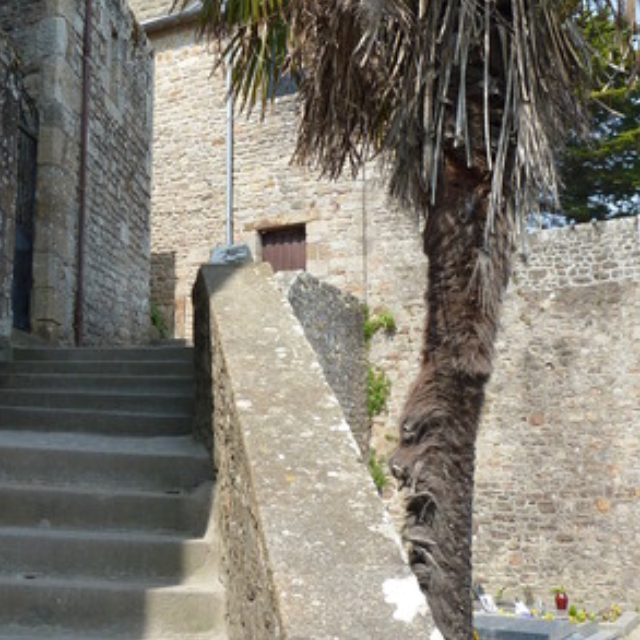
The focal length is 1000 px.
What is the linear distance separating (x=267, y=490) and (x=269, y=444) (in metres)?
0.26

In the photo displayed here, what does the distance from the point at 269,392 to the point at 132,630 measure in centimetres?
100

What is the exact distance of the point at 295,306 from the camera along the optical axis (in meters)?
12.6

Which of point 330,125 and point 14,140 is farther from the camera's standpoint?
point 14,140

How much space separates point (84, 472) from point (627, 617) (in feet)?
32.6

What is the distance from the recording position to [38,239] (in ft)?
31.5

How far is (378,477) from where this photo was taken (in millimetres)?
14456

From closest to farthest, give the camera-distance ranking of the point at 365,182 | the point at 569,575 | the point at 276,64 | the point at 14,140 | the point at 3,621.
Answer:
the point at 3,621 → the point at 276,64 → the point at 14,140 → the point at 569,575 → the point at 365,182

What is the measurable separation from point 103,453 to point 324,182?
1270 centimetres

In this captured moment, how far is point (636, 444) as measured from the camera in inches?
525

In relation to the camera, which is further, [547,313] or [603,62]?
[547,313]

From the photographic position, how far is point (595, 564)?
13.3m

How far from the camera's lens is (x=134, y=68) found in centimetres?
1287

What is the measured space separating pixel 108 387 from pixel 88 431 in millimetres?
969

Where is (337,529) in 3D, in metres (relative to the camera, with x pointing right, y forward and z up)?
(0.05, 2.85, -0.60)

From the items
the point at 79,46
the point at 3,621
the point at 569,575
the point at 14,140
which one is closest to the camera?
the point at 3,621

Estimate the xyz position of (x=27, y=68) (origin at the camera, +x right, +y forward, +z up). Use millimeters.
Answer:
(-2981, 9988, 2560)

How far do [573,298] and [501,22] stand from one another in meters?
9.83

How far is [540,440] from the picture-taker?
14.0m

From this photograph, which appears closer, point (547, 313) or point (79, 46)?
point (79, 46)

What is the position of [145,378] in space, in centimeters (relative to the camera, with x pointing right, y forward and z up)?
(-116, 657, -39)

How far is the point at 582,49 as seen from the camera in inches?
188

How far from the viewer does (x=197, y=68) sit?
19.5 meters
